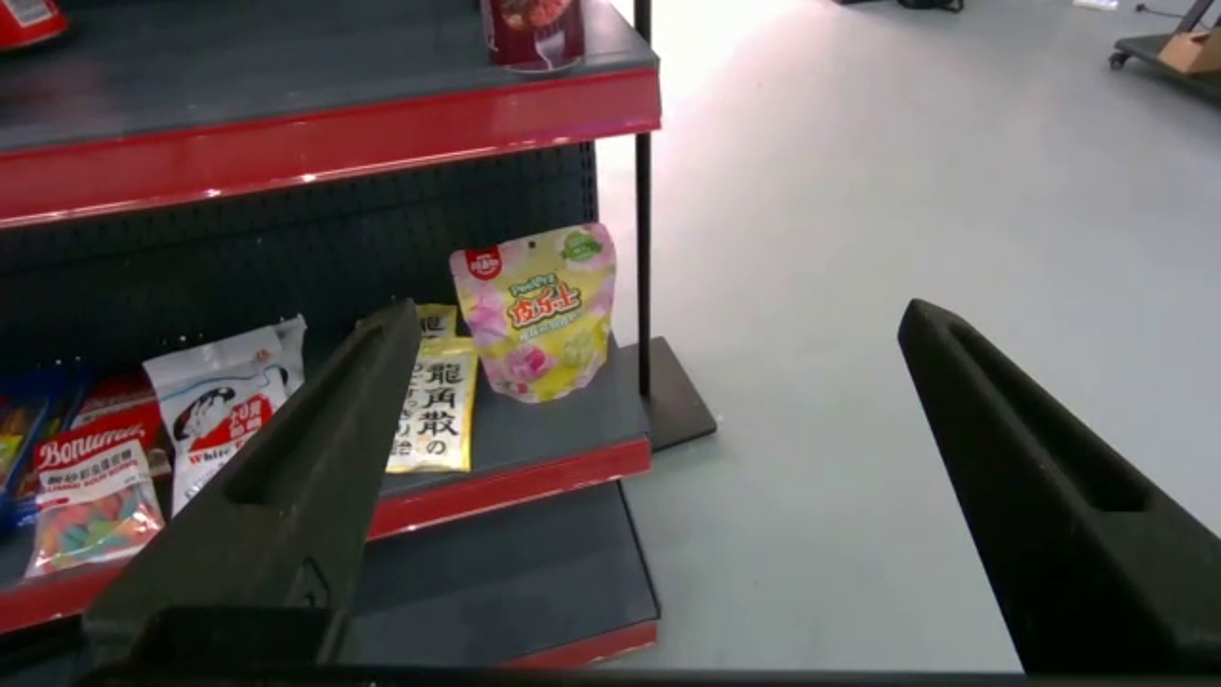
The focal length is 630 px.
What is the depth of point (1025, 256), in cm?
174.0
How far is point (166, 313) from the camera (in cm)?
79.0
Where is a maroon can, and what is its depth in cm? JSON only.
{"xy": [527, 54], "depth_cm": 39.7}
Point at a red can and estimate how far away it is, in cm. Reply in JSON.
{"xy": [35, 29], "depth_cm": 46.5}
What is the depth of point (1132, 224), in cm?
184.3
